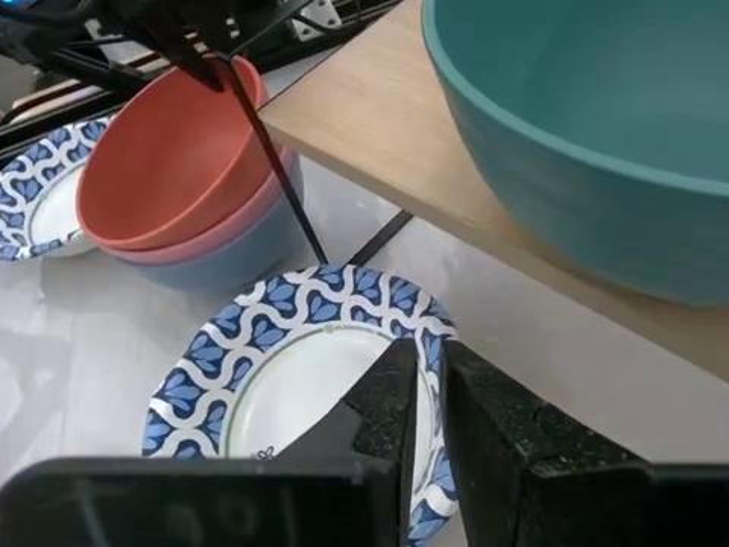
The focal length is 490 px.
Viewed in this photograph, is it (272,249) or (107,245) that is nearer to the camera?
(107,245)

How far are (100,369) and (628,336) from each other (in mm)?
371

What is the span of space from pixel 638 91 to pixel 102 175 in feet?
1.134

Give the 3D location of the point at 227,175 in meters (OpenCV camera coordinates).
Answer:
(-0.080, -0.057, 0.290)

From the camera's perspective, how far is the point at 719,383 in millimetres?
260

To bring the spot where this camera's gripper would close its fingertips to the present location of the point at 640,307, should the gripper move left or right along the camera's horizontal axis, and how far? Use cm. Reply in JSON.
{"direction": "right", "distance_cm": 6.5}

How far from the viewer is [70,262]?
467 mm

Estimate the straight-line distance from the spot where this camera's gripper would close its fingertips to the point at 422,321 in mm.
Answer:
169

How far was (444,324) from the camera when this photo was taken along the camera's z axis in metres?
0.266

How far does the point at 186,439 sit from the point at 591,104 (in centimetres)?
26.2

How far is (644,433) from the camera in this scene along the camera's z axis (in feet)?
0.831

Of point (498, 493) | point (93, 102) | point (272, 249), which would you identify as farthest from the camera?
point (93, 102)

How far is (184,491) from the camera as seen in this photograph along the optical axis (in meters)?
0.034

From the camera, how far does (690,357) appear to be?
135mm

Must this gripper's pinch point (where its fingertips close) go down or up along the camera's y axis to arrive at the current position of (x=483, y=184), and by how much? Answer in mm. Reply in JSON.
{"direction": "up", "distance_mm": 53}

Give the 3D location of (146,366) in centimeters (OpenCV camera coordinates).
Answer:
(-16.0, 6.9, 36.6)

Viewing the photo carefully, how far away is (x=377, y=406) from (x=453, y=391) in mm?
22

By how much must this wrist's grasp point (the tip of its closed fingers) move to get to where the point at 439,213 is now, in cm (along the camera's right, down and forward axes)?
(1.3, -4.2, 7.5)

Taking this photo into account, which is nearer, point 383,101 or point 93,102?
point 383,101

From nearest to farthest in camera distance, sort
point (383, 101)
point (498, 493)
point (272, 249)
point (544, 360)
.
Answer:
point (498, 493), point (383, 101), point (544, 360), point (272, 249)

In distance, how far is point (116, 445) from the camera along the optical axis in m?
0.331

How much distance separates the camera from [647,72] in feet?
0.526

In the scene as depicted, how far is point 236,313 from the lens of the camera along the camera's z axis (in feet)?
1.038

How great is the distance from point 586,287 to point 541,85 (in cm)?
7.0

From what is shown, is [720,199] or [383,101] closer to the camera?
[720,199]

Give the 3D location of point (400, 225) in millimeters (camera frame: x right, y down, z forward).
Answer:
(29, -38, 388)

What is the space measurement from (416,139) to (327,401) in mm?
173
